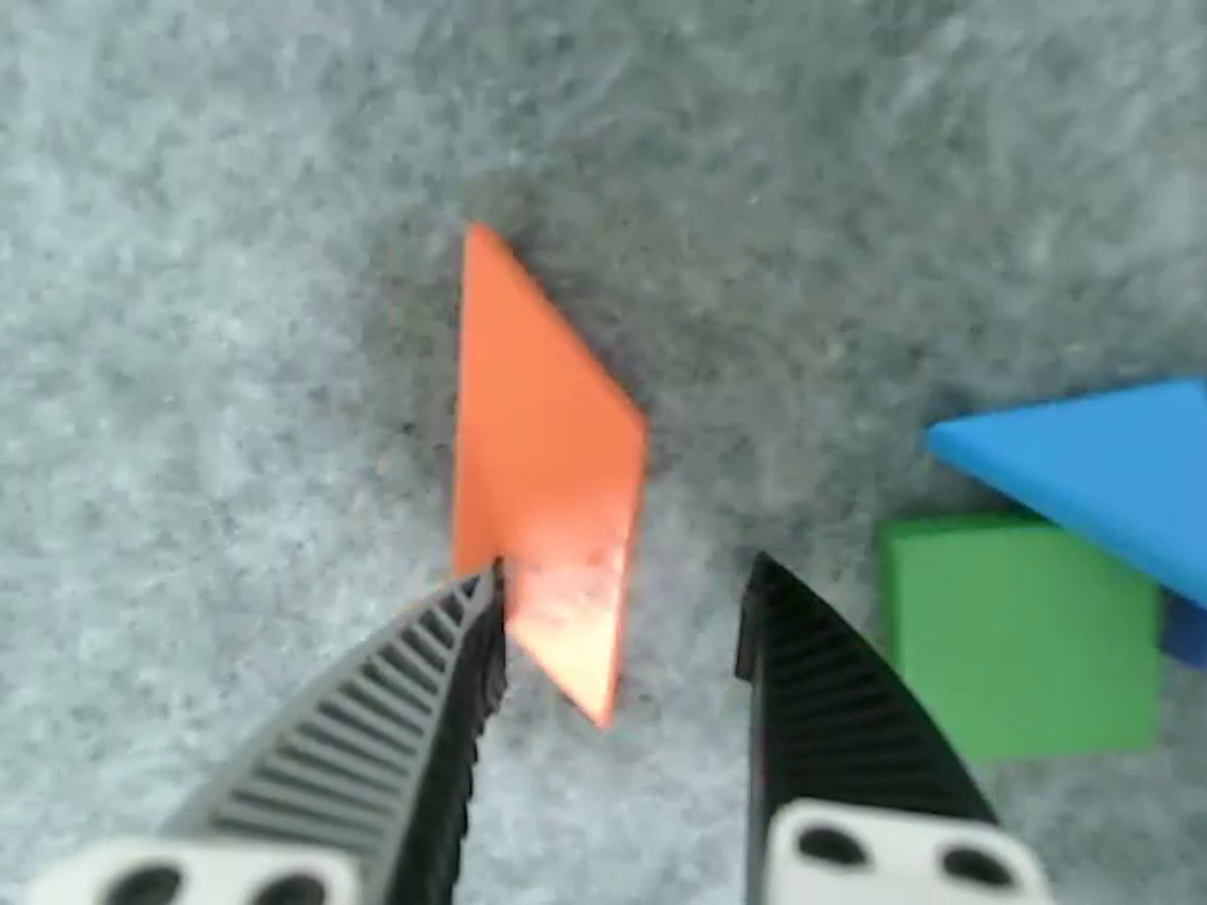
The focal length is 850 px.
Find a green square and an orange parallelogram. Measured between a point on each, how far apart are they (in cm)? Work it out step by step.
Green square: at (1019, 636), depth ~ 11.5 cm
Orange parallelogram: at (544, 459), depth ~ 11.4 cm
Offset in the image plane ~ 6.8 cm
Depth offset = 11.5 - 11.4 = 0.1 cm
Total distance = sqrt(offset in the image plane**2 + depth offset**2) = sqrt(6.8**2 + 0.1**2) = 6.8 cm
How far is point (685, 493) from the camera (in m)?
0.12
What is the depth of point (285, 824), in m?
0.08
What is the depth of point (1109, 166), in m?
0.10
